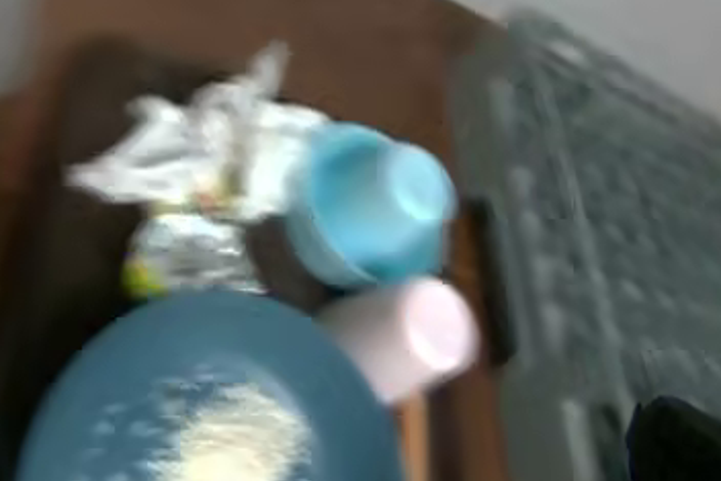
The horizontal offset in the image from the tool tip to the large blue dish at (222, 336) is 0.052 m left.
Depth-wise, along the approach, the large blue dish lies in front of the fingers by 0.230 m.
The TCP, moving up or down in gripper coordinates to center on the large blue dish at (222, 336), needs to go 0.163 m down.
